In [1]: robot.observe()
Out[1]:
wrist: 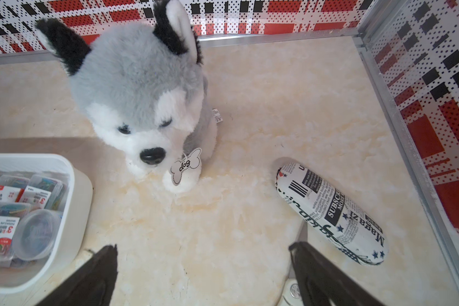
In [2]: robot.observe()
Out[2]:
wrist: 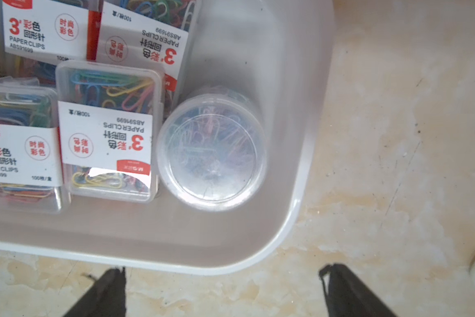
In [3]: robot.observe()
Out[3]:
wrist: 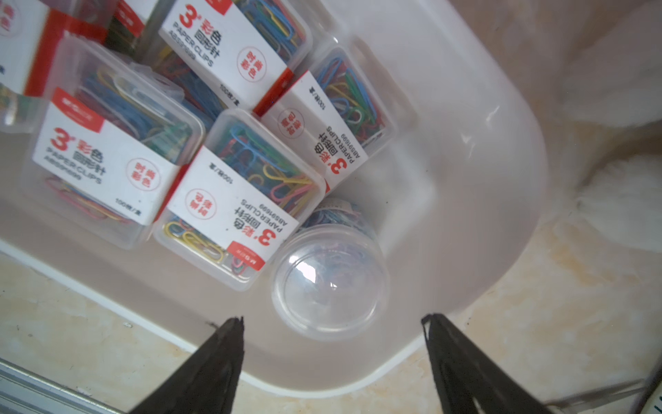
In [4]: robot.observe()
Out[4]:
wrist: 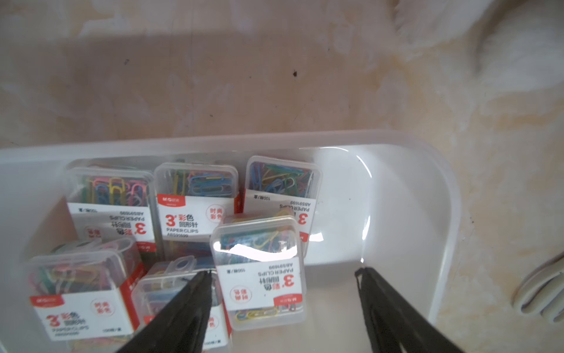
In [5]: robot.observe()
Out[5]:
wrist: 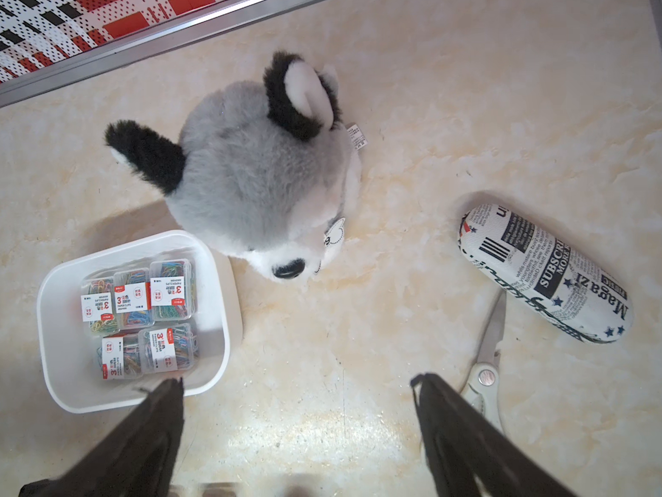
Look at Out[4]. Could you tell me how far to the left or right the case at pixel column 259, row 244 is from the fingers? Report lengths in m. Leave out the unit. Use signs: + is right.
-0.016

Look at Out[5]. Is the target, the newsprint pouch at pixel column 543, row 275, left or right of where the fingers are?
right

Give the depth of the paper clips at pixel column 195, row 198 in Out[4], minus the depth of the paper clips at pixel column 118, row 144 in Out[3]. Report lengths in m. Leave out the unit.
0.035

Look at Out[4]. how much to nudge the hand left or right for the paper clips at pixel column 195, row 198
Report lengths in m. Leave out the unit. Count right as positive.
-0.059

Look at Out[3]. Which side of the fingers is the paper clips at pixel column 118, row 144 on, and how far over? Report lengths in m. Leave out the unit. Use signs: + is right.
-0.088

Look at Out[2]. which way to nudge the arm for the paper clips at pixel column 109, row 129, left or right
left

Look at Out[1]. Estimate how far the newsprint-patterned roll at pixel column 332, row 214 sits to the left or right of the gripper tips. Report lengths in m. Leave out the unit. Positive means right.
+0.174

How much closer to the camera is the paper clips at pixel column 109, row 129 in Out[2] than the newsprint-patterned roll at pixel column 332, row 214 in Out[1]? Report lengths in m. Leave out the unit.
0.107

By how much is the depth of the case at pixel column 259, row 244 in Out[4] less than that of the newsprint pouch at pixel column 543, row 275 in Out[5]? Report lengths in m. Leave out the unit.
0.147

